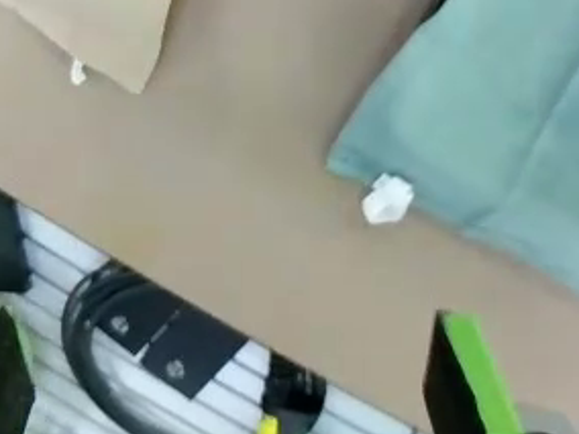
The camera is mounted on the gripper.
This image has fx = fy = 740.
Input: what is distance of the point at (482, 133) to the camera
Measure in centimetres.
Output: About 36.6 centimetres.
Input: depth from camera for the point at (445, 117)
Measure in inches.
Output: I'd say 14.2 inches.
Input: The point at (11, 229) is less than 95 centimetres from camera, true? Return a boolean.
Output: true
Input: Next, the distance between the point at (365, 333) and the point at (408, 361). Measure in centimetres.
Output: Around 3.3 centimetres, point to point.
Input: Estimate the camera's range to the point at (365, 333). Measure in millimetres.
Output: Close to 443 millimetres.
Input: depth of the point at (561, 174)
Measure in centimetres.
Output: Looks like 37.2 centimetres.
